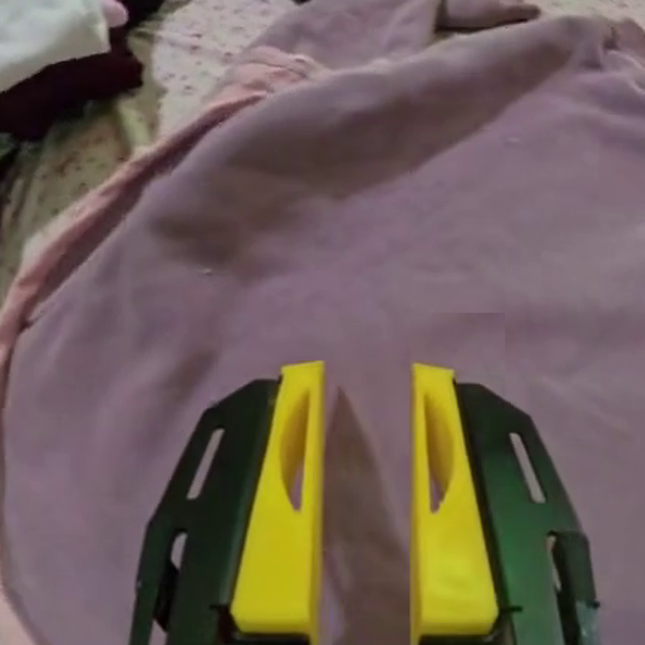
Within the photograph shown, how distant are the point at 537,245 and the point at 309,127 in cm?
14.9

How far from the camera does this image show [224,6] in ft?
1.408

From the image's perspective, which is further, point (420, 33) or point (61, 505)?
point (420, 33)

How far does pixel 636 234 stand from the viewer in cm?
21.2

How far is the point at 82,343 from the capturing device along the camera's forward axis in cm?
22.8

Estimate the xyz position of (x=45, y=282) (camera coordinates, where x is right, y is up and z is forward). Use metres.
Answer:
(-0.184, 0.031, 0.248)

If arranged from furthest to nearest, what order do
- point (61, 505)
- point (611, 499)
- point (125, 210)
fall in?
point (125, 210) > point (61, 505) > point (611, 499)

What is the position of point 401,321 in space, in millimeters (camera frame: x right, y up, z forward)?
(39, 1, 207)

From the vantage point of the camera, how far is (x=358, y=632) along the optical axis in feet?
0.486

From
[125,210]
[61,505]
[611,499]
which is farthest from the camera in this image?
[125,210]

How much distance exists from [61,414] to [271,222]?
0.163 m

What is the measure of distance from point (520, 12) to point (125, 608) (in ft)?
1.847

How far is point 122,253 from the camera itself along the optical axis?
0.248 m

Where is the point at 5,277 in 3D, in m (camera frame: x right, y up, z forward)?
(-0.252, 0.042, 0.283)

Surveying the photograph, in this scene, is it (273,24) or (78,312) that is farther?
(273,24)

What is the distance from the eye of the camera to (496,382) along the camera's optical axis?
0.187 meters

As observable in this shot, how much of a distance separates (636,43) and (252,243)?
399 millimetres

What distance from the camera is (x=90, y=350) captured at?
225 mm

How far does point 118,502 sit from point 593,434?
0.786 ft

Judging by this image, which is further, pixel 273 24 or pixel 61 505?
pixel 273 24

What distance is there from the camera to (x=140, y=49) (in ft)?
1.338

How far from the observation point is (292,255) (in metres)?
0.232

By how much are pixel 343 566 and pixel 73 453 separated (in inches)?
6.21
